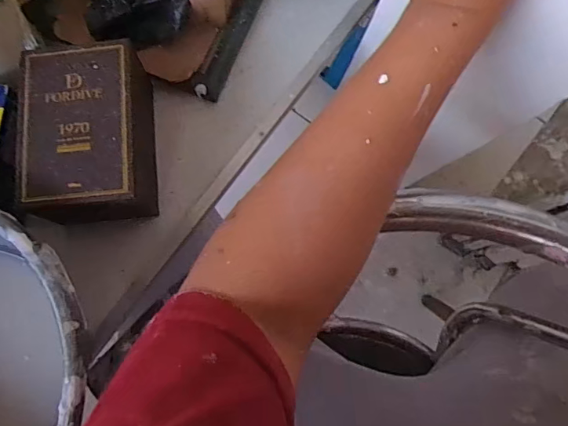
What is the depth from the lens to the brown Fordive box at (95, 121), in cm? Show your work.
Edges: (88, 46), (88, 222)
Real size across the view ~ 13.9 cm
Size in the image = 222 - 46 = 176 px
Focal length ~ 470 px
Distance = focal length * real size / size in the image = 470 * 13.9 / 176 = 37.1 cm
